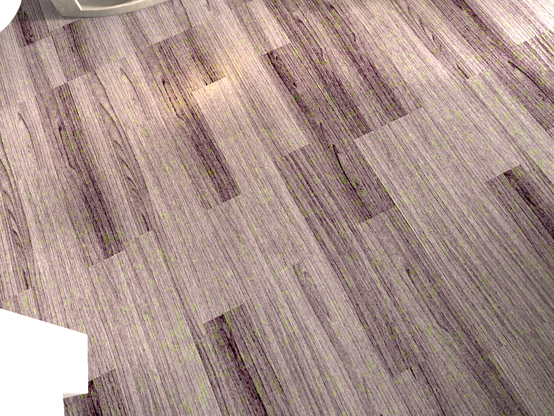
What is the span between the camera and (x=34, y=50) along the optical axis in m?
1.70

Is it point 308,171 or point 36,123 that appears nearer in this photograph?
point 308,171

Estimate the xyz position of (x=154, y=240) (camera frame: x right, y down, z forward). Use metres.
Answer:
(-0.34, 0.14, 1.35)

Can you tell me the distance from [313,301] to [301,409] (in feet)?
0.83

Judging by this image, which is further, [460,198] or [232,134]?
[232,134]

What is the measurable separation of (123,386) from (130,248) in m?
0.36

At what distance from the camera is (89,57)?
166cm

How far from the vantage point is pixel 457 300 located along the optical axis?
3.92 feet

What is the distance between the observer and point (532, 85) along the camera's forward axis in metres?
1.43

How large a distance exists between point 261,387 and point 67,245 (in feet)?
2.23

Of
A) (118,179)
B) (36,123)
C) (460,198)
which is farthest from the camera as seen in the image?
(36,123)

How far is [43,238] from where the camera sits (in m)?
1.39

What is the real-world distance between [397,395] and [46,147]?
1.25m

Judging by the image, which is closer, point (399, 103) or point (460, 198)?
point (460, 198)

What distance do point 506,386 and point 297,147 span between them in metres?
0.81

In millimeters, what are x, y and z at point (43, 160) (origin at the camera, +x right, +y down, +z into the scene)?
(-730, -90, 1500)

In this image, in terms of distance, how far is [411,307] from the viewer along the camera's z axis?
1.20 m

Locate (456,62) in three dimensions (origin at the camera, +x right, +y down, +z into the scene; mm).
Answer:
(557, -395, 1489)

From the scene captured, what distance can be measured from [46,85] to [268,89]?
30.0 inches

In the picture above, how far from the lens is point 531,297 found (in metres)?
1.18

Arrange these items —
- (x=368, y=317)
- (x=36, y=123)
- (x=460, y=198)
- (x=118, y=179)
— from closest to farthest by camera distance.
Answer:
(x=368, y=317), (x=460, y=198), (x=118, y=179), (x=36, y=123)

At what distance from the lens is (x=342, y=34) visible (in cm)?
158

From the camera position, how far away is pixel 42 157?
1505mm
